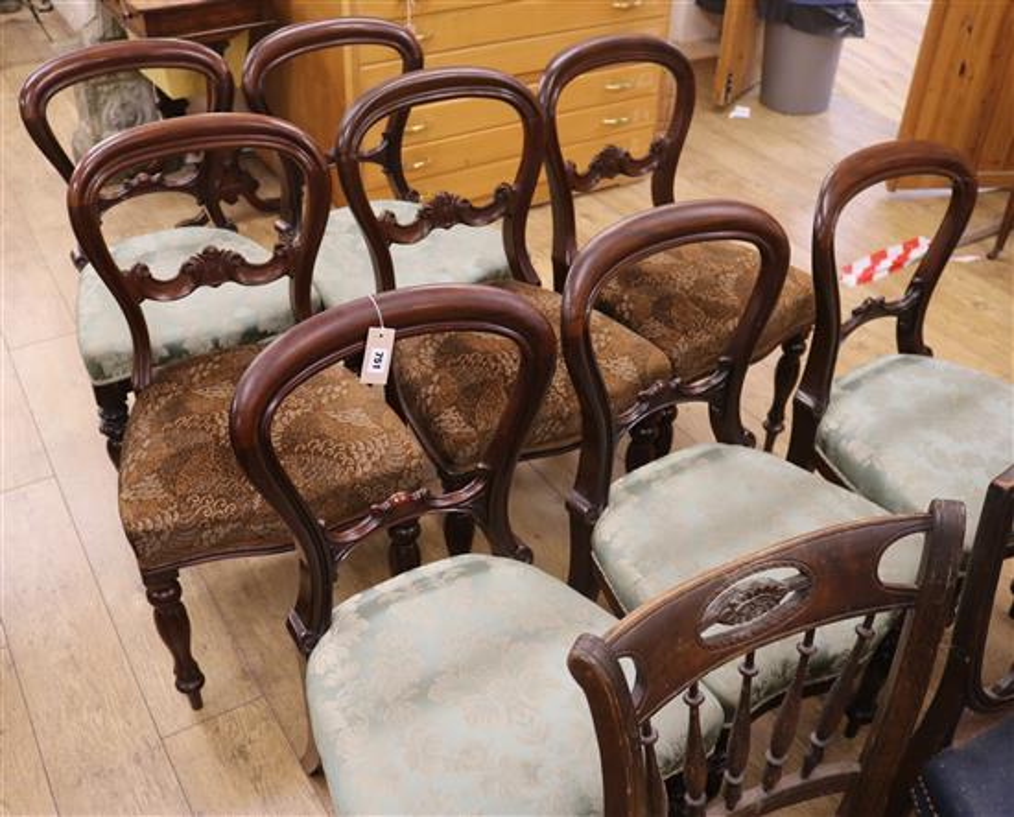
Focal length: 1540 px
- straight-line distance the point at (353,404) to the balloon back chair at (196,390): 0.25 metres
- the point at (353,264) z distance from camera: 2.75 metres
- the balloon back chair at (196,390) z distance from camera: 2.38 metres
- camera range to the point at (625,515): 2.19 metres
- the point at (622,509) depth from viewpoint: 2.19 metres
- the point at (622,509) to the point at (353,264) straight line: 0.81 metres
